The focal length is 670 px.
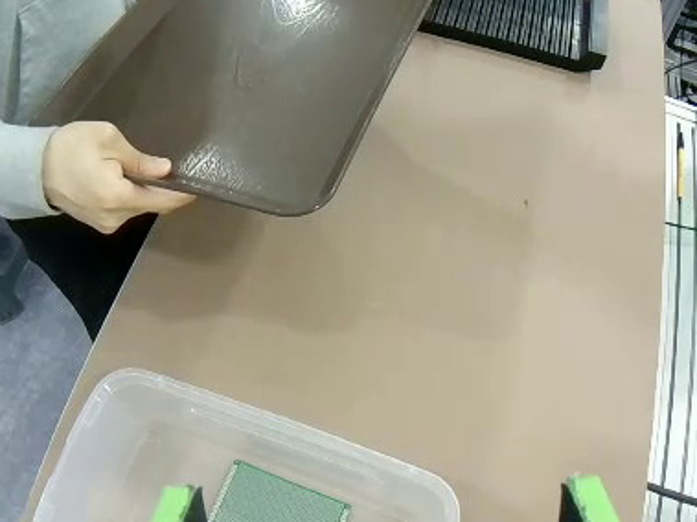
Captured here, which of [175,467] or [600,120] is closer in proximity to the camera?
[175,467]

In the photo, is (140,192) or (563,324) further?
(563,324)

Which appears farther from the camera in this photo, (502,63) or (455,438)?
(502,63)

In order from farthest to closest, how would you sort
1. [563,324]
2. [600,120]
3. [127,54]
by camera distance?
[600,120] → [563,324] → [127,54]

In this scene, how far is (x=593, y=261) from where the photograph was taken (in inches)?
29.25

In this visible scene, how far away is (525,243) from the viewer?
74.9 cm

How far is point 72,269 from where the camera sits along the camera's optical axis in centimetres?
82.5

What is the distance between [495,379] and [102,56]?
0.516 metres

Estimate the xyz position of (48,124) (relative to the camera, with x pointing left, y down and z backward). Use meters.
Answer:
(0.281, -0.129, -0.571)

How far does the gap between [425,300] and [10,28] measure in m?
0.508

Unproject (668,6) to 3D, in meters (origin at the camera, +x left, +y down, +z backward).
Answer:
(-1.025, -0.841, -1.876)

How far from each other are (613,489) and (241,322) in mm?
420

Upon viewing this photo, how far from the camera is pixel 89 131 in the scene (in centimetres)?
49.3

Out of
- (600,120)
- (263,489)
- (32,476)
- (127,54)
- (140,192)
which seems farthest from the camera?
(32,476)

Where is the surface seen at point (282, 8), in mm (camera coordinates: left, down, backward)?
(72, -268, -669)

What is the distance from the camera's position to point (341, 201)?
30.12 inches

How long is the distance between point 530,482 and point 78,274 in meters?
0.618

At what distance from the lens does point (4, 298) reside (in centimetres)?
155.7

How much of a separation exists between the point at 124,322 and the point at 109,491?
184 mm

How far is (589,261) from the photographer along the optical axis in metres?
0.742

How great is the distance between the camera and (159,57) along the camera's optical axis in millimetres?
637

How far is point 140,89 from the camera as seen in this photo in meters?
0.615

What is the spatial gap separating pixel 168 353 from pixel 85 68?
0.976 ft
